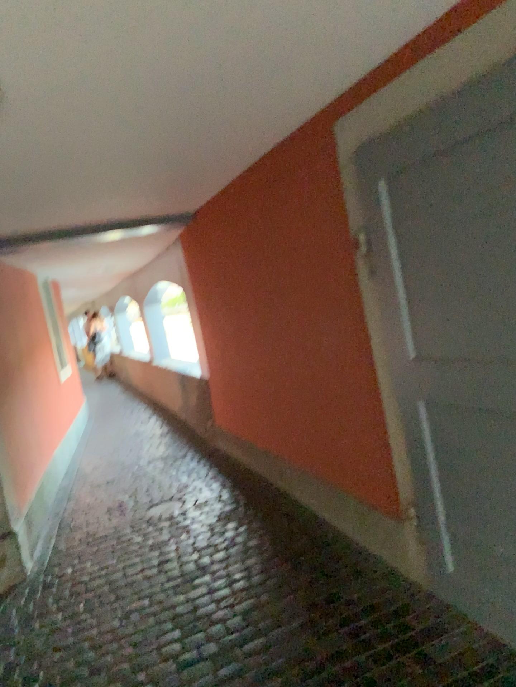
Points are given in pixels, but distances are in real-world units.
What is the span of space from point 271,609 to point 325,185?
1.91 metres

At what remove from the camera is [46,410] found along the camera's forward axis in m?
4.84

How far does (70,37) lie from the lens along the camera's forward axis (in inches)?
54.8

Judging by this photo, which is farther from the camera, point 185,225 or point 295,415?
point 185,225

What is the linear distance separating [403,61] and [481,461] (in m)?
1.39

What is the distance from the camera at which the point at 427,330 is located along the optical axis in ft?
6.77

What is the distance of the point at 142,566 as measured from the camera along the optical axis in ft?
10.4

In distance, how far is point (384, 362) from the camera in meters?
2.37

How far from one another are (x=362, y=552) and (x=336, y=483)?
391 mm

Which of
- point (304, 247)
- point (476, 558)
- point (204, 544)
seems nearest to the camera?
point (476, 558)

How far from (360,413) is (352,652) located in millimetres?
998

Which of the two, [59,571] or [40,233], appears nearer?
[59,571]

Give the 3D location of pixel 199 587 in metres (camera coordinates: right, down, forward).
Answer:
(-0.29, 1.25, 2.82)

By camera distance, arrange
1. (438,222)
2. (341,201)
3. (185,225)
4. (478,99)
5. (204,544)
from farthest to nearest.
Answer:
(185,225) → (204,544) → (341,201) → (438,222) → (478,99)

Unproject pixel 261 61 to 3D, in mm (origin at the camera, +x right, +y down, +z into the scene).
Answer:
(12, -853, 1773)

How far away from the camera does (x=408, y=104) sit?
6.34 feet

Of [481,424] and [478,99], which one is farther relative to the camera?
[481,424]

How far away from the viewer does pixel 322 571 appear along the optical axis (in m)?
2.76

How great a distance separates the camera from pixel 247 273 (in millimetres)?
3660

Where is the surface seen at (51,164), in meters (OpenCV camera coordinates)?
(-0.86, -0.72, 2.38)

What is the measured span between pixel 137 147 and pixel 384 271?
1.15 m

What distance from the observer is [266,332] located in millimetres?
3547

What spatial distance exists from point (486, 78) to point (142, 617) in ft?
8.46
